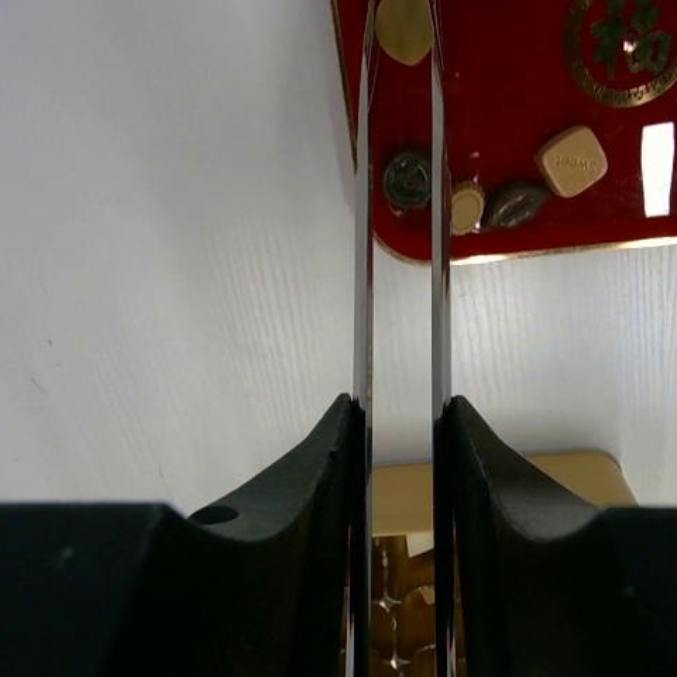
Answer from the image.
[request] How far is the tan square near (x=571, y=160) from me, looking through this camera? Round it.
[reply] approx. 24 centimeters
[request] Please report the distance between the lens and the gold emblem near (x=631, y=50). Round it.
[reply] approx. 23 centimeters
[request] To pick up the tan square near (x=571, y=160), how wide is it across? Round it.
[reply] approx. 3 centimeters
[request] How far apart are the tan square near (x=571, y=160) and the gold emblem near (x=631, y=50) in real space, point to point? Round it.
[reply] approx. 5 centimeters
